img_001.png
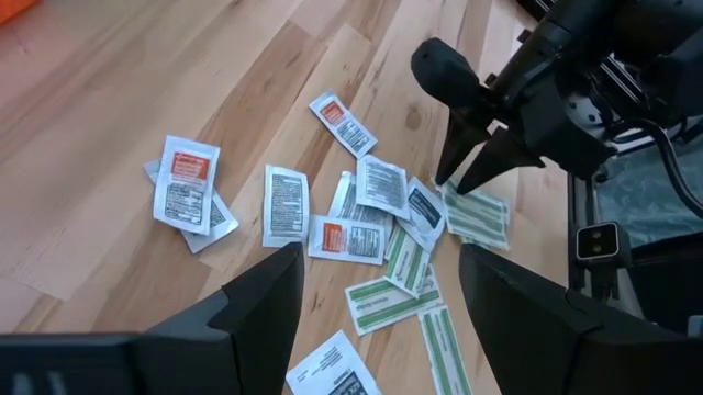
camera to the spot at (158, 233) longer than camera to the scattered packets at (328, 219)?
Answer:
No
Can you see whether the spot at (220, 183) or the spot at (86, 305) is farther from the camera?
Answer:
spot at (220, 183)
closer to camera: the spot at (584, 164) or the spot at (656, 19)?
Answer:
spot at (656, 19)
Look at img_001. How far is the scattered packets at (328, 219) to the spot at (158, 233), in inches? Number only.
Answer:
4.5
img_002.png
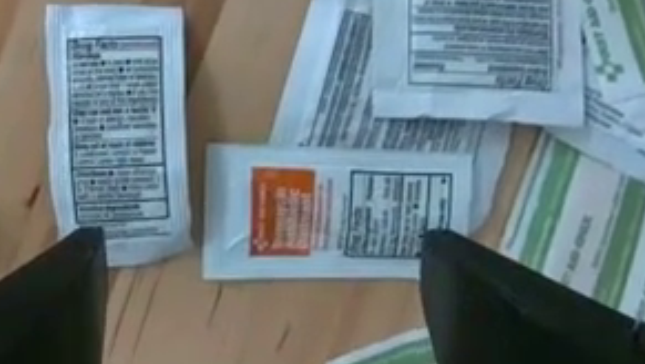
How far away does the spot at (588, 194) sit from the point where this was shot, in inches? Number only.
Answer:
7.4
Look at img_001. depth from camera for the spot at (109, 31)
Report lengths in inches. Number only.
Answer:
9.4
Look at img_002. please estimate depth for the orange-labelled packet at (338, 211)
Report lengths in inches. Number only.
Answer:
6.9
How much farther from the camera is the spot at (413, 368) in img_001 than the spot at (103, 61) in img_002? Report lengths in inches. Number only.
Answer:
4.2
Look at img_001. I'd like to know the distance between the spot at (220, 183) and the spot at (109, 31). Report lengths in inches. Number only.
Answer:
5.1
